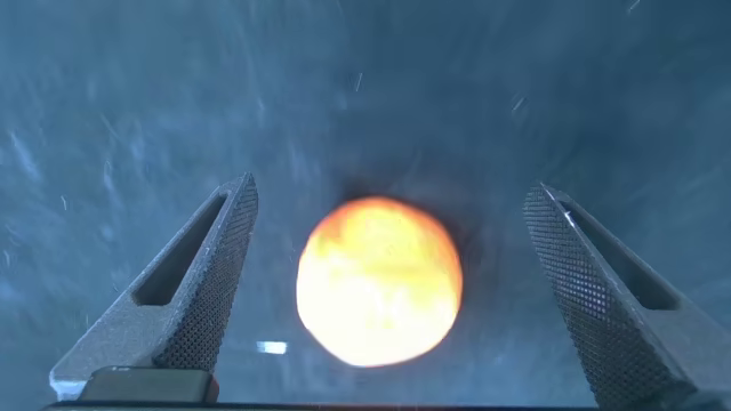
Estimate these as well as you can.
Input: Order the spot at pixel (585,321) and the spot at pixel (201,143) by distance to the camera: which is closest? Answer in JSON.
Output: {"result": "spot at pixel (585,321)"}
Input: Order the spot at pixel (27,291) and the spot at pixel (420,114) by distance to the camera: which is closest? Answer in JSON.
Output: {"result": "spot at pixel (420,114)"}
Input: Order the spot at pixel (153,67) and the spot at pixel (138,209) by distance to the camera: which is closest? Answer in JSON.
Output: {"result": "spot at pixel (153,67)"}
